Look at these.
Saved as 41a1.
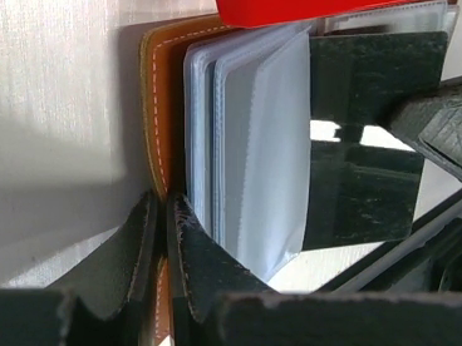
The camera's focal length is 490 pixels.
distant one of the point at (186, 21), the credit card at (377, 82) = the credit card at (377, 82)
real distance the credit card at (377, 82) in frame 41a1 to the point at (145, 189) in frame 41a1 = 0.086 m
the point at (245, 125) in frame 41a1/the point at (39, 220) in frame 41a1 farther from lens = the point at (245, 125) in frame 41a1
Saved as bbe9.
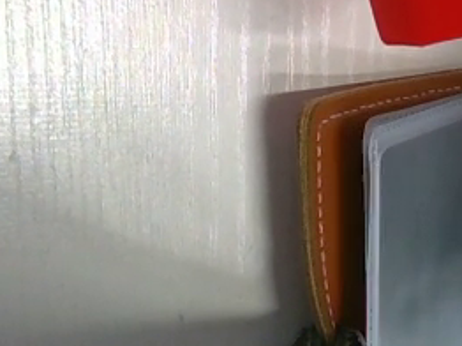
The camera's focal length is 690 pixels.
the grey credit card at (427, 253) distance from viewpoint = 0.149 m
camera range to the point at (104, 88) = 0.105 m
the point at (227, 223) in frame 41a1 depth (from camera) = 0.145 m
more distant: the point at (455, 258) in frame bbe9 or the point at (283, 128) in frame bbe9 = the point at (455, 258) in frame bbe9
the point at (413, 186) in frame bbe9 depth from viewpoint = 0.140 m
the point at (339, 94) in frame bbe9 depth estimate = 0.126 m
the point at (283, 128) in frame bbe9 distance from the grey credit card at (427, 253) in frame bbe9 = 0.050 m
